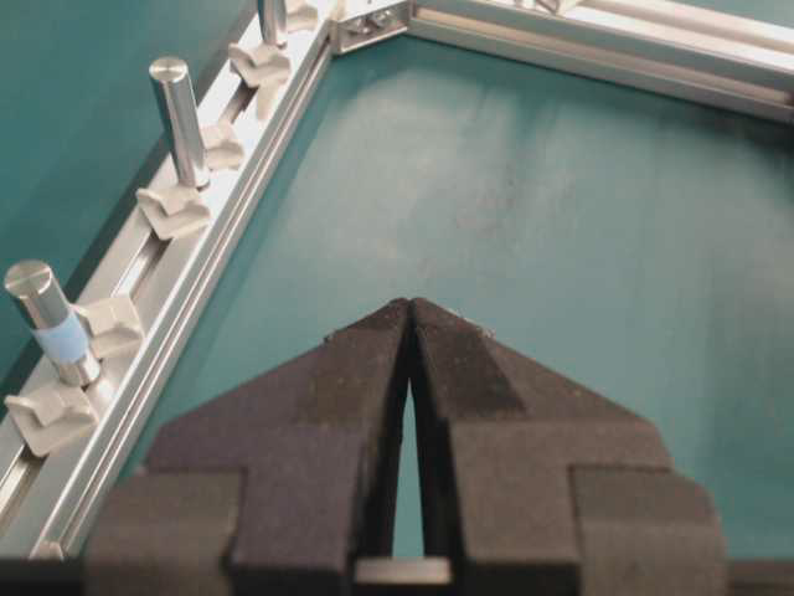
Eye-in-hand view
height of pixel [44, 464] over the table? Approx. 3.3 centimeters
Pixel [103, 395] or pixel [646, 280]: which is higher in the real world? Pixel [103, 395]
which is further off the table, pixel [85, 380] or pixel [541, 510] Pixel [541, 510]
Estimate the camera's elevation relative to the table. Approx. 24.8 centimeters
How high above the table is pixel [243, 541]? Approx. 19.0 centimeters
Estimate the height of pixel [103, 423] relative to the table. Approx. 3.1 centimeters
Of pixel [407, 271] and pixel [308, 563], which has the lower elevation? Pixel [407, 271]
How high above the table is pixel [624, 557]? Approx. 19.2 centimeters
